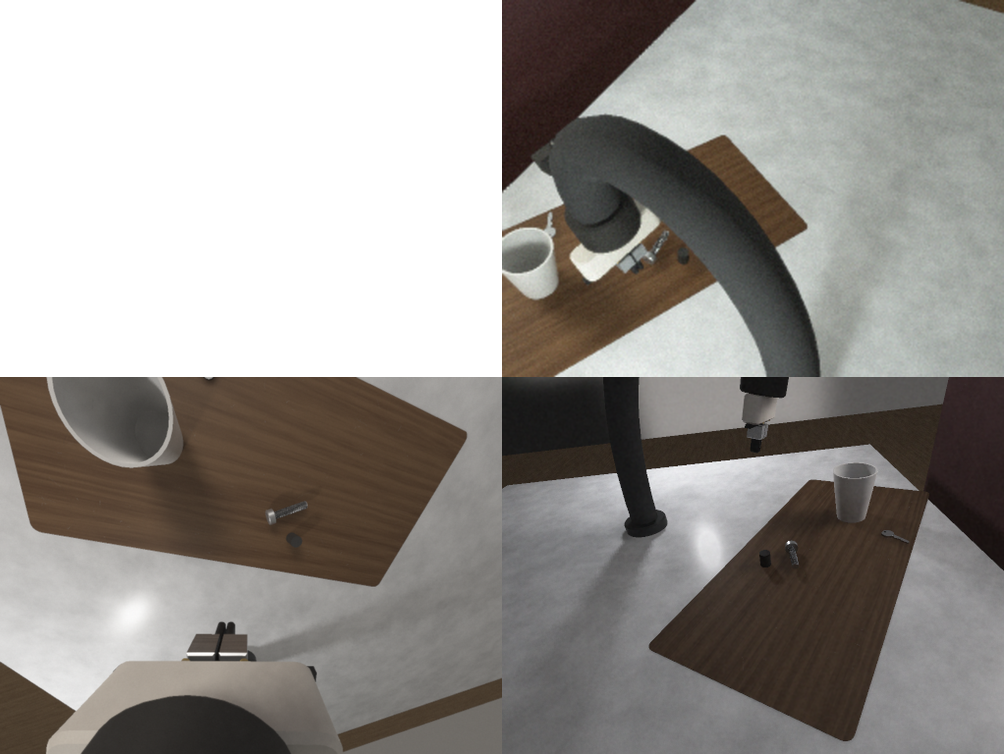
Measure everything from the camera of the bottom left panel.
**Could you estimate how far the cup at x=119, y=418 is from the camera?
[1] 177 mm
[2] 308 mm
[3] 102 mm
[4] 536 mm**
[1]

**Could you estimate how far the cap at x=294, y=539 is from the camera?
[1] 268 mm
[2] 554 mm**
[1]

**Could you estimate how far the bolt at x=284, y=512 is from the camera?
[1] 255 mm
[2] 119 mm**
[1]

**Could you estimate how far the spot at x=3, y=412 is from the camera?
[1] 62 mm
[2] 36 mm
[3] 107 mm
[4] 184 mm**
[4]

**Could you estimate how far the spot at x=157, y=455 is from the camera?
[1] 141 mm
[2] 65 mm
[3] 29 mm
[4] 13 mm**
[1]

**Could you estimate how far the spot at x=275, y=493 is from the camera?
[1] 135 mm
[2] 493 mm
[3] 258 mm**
[3]

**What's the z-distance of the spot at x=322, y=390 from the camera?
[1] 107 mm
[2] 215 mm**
[2]

